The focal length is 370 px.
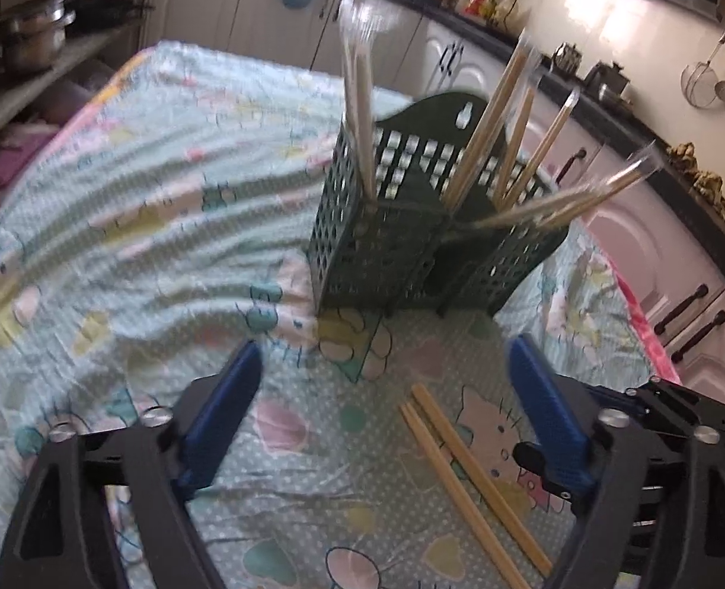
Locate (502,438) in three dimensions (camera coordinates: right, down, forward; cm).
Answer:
(10.2, 11.0, 24.3)

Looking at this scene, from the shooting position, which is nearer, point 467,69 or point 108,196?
point 108,196

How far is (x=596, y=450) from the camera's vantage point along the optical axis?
0.224 feet

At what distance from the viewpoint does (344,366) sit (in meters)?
0.244

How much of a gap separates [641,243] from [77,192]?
808mm

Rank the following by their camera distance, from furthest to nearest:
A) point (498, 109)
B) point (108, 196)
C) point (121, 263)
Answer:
point (108, 196) > point (121, 263) > point (498, 109)

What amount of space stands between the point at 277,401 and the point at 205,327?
0.067 meters

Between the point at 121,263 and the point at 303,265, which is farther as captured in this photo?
the point at 303,265

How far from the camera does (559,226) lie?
0.813 ft

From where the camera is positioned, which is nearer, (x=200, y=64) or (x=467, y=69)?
(x=200, y=64)

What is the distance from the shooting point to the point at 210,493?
165 mm

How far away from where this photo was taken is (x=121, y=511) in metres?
0.137

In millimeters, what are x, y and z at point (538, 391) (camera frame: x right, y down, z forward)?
(51, 30, 96)

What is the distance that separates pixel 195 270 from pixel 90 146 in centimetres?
21.5

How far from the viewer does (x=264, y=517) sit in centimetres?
16.6

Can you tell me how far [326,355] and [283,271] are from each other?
0.078 m

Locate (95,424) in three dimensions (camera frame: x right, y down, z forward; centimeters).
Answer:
(-15.3, 8.0, 15.9)

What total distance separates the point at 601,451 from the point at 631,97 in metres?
1.455

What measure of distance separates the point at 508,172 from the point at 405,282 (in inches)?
4.90

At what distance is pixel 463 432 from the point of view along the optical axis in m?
0.238

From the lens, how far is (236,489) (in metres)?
0.171

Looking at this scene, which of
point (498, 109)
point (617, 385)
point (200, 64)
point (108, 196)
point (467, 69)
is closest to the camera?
point (498, 109)

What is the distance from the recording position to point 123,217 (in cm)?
24.7
